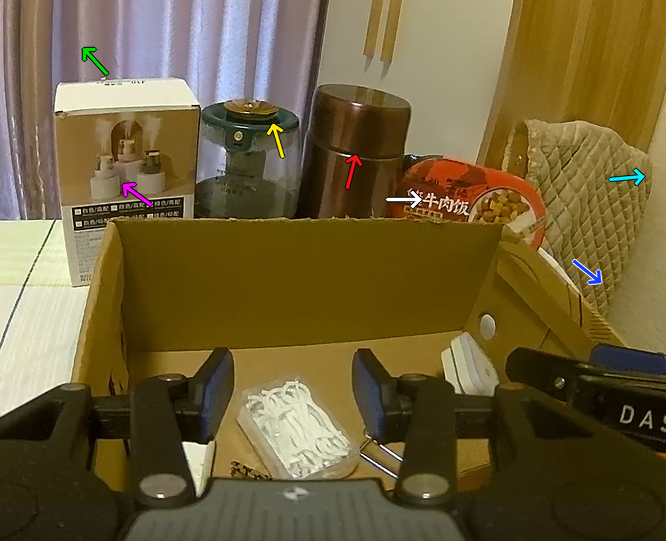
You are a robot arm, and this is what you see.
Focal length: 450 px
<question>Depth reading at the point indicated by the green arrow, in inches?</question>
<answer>38.9 in</answer>
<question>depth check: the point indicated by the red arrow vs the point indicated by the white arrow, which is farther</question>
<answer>The point indicated by the white arrow</answer>
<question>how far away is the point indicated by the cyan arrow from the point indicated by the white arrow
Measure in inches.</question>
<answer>21.5 in</answer>
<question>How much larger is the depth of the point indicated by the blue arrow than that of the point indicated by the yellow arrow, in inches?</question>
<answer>15.2 in</answer>
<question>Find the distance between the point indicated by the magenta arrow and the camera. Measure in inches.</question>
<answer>14.4 in</answer>
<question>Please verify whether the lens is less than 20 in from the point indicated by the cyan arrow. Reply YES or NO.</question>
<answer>NO</answer>
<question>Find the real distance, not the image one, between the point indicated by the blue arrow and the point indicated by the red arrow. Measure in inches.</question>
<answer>25.5 in</answer>
